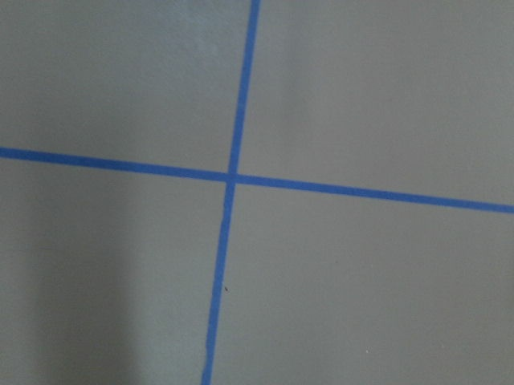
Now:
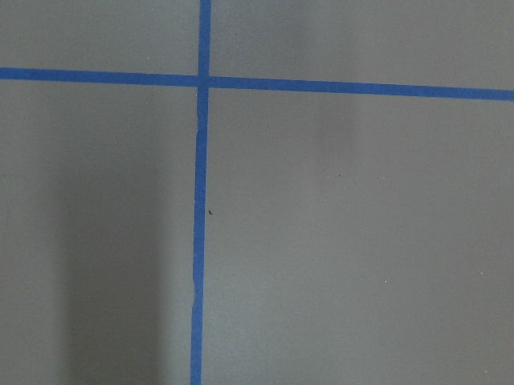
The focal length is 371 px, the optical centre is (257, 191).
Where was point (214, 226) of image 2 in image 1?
[229, 301]
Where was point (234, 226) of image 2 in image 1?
[246, 302]
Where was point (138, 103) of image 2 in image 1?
[174, 192]
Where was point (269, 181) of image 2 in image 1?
[278, 265]
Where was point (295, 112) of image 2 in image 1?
[304, 209]
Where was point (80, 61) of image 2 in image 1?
[127, 152]
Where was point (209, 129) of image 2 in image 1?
[232, 218]
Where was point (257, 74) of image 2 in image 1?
[276, 175]
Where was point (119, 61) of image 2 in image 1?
[161, 155]
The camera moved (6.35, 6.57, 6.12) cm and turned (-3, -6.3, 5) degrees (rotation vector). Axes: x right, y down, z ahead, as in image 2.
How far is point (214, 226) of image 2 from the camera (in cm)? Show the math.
In image 1: (229, 301)
Lens distortion: small
Without the rotation = (229, 301) rotated by (3, 6.3, -5) degrees = (279, 280)
Parallax in x = 279 - 214 = 65 px
Pixels from centre = 279 - 257 = 22 px
Depth = (focal length × move right - pixels from centre × move ahead) / parallax = (371 × 6.35 - 22 × 6.12) / 65 = (2355.85 - 134.64) / 65 = 2221.21 / 65 = 34.2 cm
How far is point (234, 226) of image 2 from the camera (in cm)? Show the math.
In image 1: (246, 302)
Lens distortion: small
Without the rotation = (246, 302) rotated by (3, 6.3, -5) degrees = (295, 280)
Parallax in x = 295 - 234 = 61 px
Pixels from centre = 295 - 257 = 38 px
Depth = (focal length × move right - pixels from centre × move ahead) / parallax = (371 × 6.35 - 38 × 6.12) / 61 = (2355.85 - 232.56) / 61 = 2123.29 / 61 = 34.8 cm
